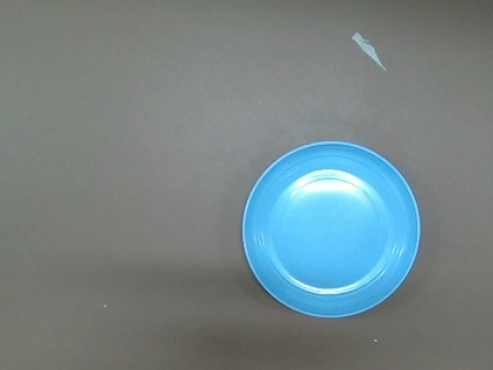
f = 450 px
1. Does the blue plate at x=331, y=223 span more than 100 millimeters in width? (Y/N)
Y.
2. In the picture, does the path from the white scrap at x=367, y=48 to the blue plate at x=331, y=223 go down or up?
Down.
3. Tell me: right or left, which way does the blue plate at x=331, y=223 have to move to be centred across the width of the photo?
Left.
